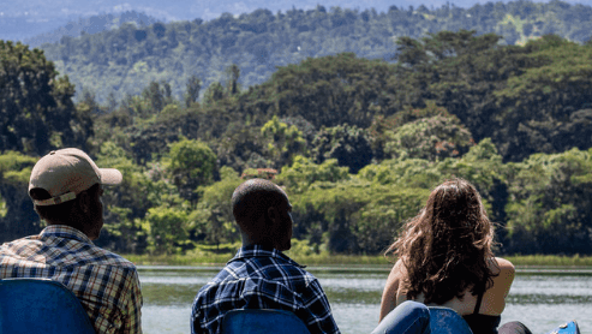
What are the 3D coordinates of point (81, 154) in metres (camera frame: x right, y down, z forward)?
(-1.04, -0.06, 6.89)

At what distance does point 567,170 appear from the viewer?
238 feet

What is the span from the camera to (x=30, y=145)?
7635cm

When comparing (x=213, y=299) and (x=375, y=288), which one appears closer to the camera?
(x=213, y=299)

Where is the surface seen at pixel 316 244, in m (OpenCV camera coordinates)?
(1.07, 4.08, 75.24)

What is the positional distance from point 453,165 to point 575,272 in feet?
57.4

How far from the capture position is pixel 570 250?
71.5 metres

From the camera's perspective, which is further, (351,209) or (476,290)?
(351,209)

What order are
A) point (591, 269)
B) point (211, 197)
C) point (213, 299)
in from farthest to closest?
point (211, 197), point (591, 269), point (213, 299)

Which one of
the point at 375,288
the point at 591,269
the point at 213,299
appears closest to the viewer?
the point at 213,299

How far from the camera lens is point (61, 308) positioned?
708 centimetres

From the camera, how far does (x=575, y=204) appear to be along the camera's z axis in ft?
235

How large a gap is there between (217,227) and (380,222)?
8730mm

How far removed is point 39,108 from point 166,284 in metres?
34.9

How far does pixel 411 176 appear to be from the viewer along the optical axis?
7749 cm

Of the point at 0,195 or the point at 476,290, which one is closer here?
the point at 476,290

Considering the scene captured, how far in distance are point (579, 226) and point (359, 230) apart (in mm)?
10888

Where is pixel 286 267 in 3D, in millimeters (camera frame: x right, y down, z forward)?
(-56, 581, 8268)

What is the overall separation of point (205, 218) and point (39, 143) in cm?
1035

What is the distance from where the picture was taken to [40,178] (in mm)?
6843

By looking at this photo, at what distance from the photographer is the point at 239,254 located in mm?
8534

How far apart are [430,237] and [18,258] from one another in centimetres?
335

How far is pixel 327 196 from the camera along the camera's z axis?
7300cm
